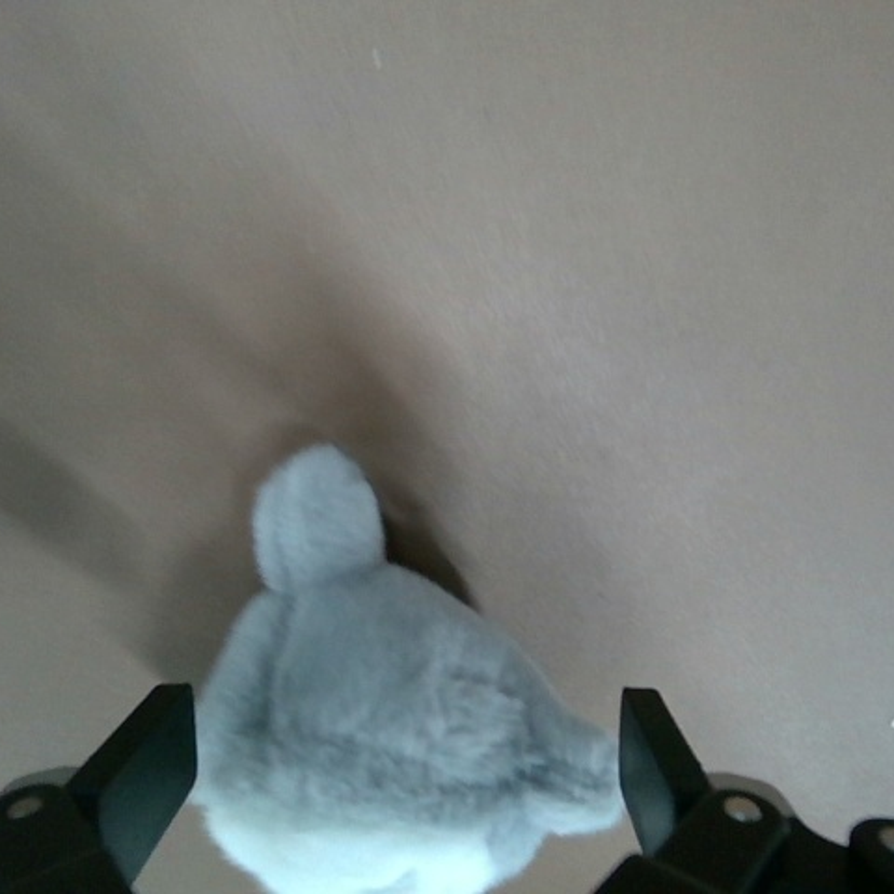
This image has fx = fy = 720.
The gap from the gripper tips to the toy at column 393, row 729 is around 0.7 inches.
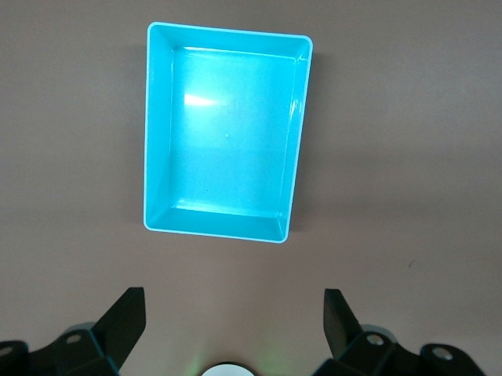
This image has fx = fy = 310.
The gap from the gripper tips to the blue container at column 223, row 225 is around 15.2 inches.
